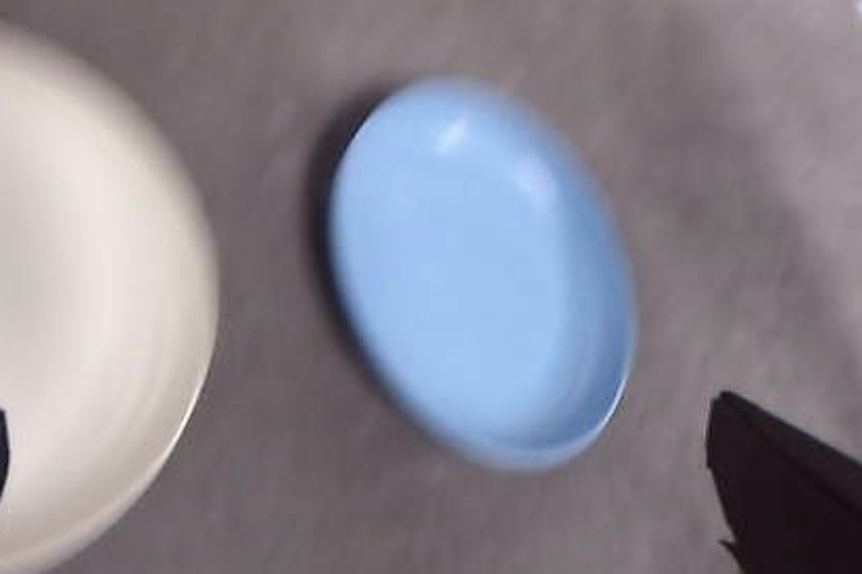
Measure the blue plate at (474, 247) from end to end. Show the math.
Actual size ~ 20.0 cm
Edge pixels: (393, 94), (573, 454)
Size in the image = sqrt((573 - 393)**2 + (454 - 94)**2) = 402 px
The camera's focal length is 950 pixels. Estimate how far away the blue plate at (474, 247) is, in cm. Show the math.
Distance = focal length * actual size / size in the image = 950 * 20.0 / 402 = 47.3 cm
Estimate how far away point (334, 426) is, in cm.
42.0
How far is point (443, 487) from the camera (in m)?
0.445
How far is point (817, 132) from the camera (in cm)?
81.7
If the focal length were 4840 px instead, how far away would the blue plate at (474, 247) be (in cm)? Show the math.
Distance = focal length * actual size / size in the image = 4840 * 20.0 / 402 = 240.8 cm
